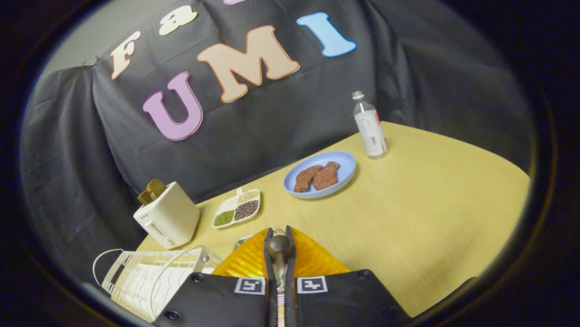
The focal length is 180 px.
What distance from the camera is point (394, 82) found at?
583 millimetres

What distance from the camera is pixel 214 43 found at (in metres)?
0.53

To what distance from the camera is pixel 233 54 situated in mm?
566

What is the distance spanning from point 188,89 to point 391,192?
83.2 cm

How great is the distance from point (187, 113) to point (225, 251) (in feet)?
2.17

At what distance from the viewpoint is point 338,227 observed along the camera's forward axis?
275 mm

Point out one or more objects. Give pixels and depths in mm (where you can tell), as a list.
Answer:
- wooden table (416, 220): 207 mm
- white wire dish rack (148, 279)
- cream toaster (168, 220): 356 mm
- orange ribbed plate (319, 260): 92 mm
- clear bottle (370, 126)
- metal spoon (280, 262): 92 mm

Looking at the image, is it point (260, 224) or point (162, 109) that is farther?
point (162, 109)

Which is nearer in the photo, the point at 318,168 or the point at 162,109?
the point at 318,168

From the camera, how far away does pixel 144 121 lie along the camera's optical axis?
62.9cm

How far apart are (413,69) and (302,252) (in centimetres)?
91.2

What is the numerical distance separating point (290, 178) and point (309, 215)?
6.76 inches

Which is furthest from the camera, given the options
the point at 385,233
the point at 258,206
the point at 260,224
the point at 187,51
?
the point at 187,51

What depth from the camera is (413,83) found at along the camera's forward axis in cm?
56.6

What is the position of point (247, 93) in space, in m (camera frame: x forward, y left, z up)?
(0.644, 0.170, 0.328)

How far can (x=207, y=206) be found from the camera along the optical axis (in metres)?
0.58

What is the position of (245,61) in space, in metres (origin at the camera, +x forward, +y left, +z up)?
(0.586, 0.177, 0.480)

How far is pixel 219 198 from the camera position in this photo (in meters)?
0.61
